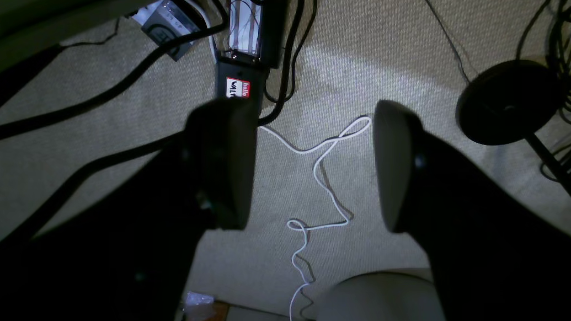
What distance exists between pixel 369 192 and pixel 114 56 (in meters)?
0.728

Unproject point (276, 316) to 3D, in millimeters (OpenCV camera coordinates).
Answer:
(-38, 719, 1431)

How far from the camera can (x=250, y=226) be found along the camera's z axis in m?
1.028

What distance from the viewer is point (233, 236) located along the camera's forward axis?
42.29 inches

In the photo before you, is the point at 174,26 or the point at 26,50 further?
the point at 174,26

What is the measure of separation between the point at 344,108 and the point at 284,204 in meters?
0.378

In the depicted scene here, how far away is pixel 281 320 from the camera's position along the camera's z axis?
4.720 ft

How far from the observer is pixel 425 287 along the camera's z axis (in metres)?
1.069

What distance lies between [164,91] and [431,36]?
2.006 feet

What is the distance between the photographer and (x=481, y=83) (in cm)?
60.7

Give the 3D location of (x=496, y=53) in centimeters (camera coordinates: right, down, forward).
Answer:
(43.2, -21.8, 57.3)

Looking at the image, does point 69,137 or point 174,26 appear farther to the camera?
point 69,137

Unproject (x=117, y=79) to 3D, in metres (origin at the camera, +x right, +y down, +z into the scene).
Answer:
(-0.396, -0.194, 0.746)

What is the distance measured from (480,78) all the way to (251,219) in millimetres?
756

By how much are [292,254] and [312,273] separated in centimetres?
13.5

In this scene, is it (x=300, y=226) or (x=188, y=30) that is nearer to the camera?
(x=188, y=30)

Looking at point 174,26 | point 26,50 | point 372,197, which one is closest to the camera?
point 26,50

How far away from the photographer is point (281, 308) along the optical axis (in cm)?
136.8

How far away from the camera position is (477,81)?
61.0 cm

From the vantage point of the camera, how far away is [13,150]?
94.7 cm

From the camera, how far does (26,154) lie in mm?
951

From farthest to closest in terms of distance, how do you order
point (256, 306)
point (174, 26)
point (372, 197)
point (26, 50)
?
point (256, 306) > point (372, 197) > point (174, 26) > point (26, 50)
